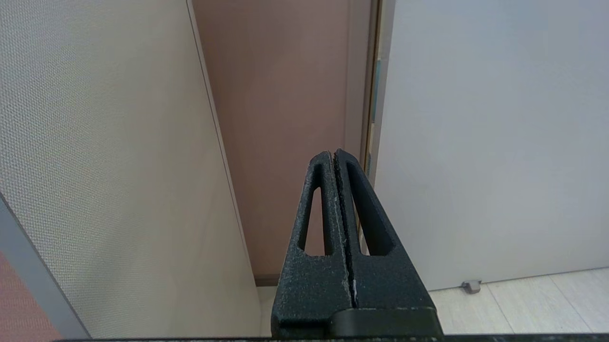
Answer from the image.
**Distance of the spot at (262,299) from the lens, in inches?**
Roughly 36.1 in

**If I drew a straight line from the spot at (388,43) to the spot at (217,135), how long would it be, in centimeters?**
Roughly 32.6 cm

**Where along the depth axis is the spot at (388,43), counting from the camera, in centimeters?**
Roughly 50.1 cm

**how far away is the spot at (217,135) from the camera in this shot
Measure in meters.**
Roughly 0.536 m

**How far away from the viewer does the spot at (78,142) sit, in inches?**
Roughly 7.7 in

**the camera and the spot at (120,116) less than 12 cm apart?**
No

